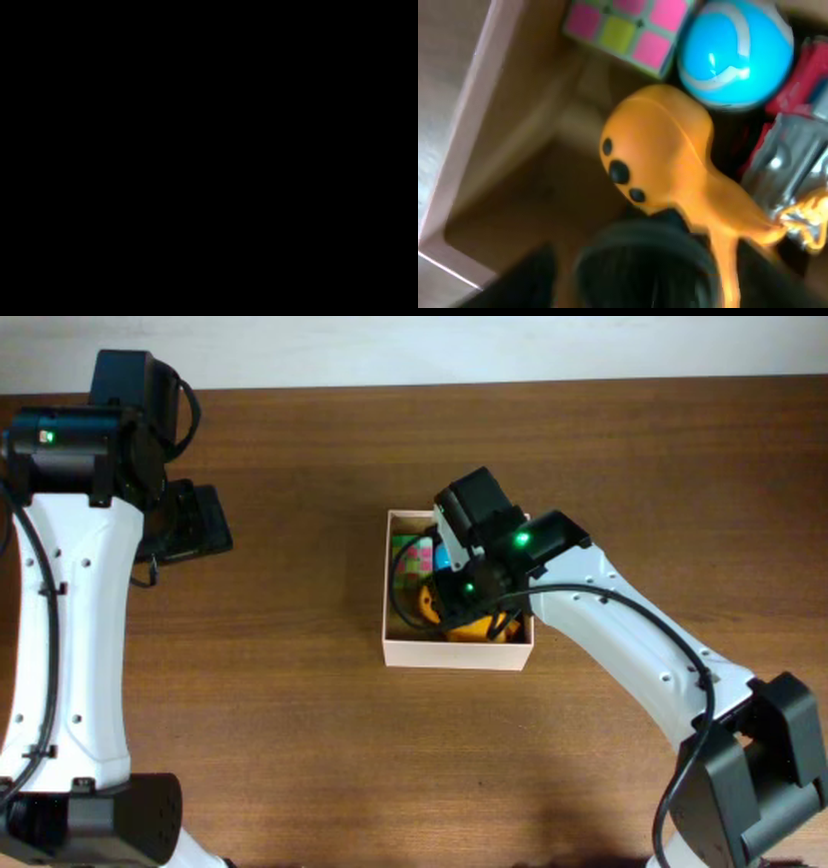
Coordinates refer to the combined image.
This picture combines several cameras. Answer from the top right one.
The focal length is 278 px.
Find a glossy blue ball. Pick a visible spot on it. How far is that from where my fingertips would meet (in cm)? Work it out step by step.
Where the fingertips would meet: at (636, 255), depth ≈ 9.5 cm
Glossy blue ball: at (734, 46), depth ≈ 12.9 cm
Forward = object depth − fingertip depth = 12.9 − 9.5 = 3.4 cm
Right of the fingertips ≈ 4.5 cm
Down from the fingertips ≈ -8.4 cm
Total distance = √(forward² + right² + down²) = √(3.4² + 4.5² + (-8.4)²) = 10.1 cm
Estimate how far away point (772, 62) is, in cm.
13.1
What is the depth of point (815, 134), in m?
0.12
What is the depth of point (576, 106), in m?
0.20
